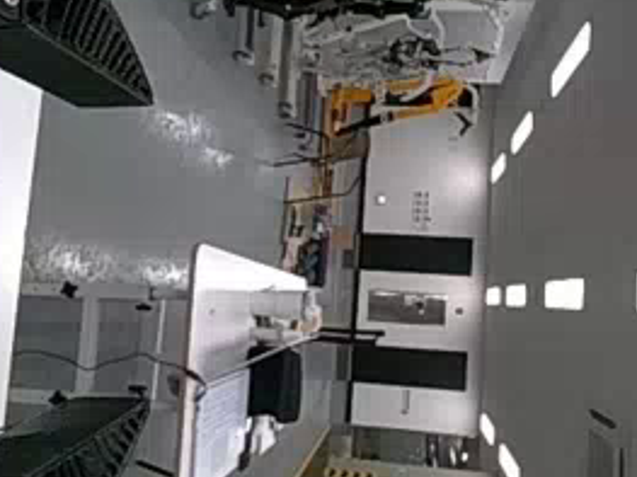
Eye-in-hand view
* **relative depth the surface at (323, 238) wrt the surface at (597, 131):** 1.56m
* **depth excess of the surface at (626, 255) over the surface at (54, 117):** 1.90m
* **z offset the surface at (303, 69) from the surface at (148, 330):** 2.41m
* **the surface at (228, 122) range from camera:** 3.30m
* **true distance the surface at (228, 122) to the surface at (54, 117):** 1.59m
